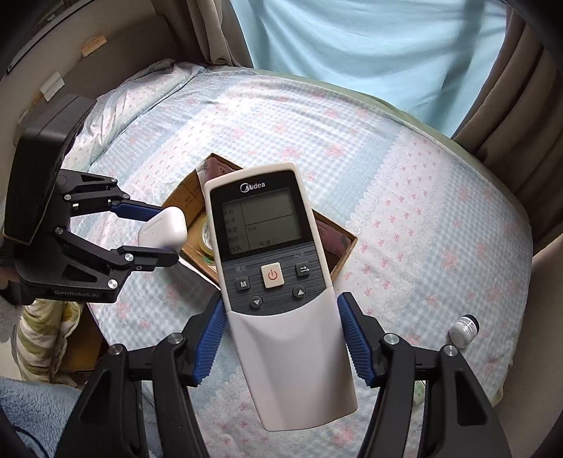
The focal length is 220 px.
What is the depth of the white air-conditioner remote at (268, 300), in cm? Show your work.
Actual size ≈ 5.4 cm
Edge pixels: (226, 311), (331, 285)
Apparent size = √((331 − 226)² + (311 − 285)²) = 108 px
Distance from the camera = focal length × actual size / apparent size = 220 × 5.4 / 108 = 11.0 cm
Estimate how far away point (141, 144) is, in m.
0.584
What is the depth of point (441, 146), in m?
0.457
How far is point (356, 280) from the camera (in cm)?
37.0
